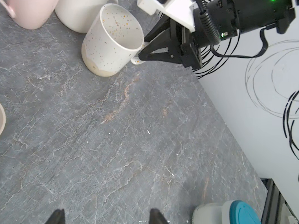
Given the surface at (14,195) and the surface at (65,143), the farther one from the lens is the surface at (65,143).
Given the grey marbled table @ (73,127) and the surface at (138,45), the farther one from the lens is the surface at (138,45).
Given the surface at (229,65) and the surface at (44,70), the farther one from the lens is the surface at (229,65).
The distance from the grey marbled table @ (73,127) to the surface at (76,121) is 1.2 centimetres.
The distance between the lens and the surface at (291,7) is 26.9 centimetres.
